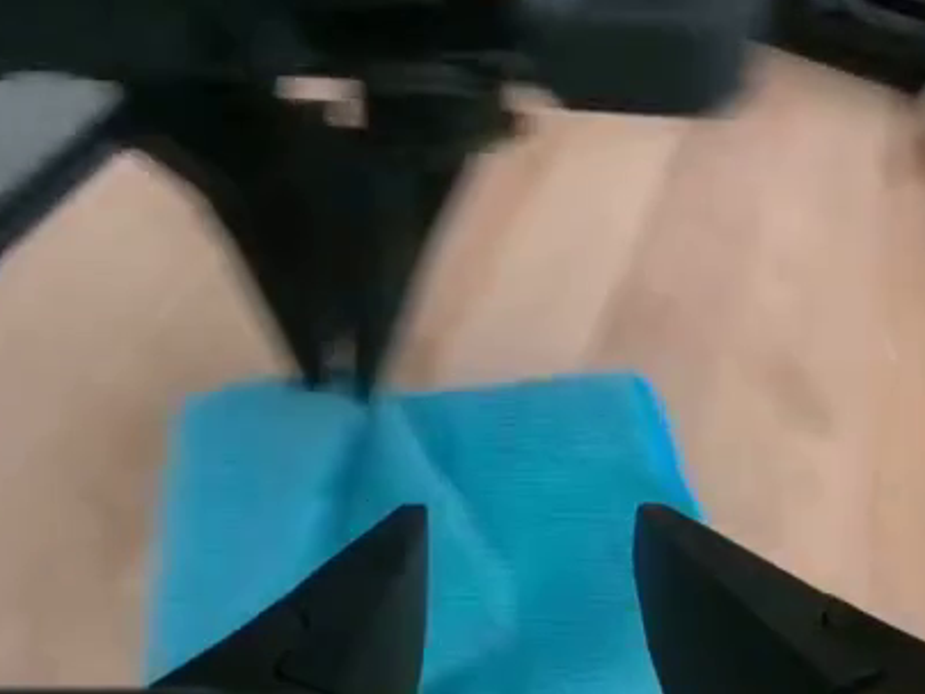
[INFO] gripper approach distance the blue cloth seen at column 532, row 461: 3.7 in.
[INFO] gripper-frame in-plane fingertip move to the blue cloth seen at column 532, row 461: Right 0.2 in, down 1.3 in.
